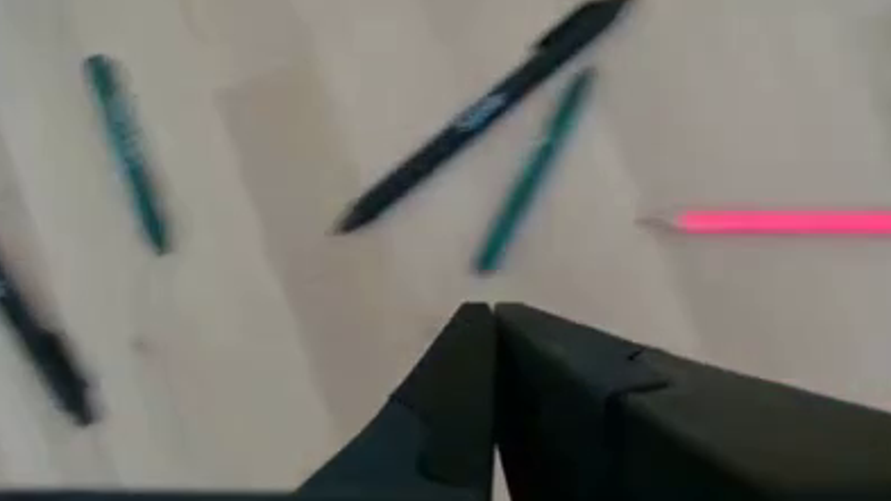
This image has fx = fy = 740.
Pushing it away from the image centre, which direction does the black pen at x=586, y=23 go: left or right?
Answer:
Right.
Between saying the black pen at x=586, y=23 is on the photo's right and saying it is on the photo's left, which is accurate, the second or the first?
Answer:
The first.
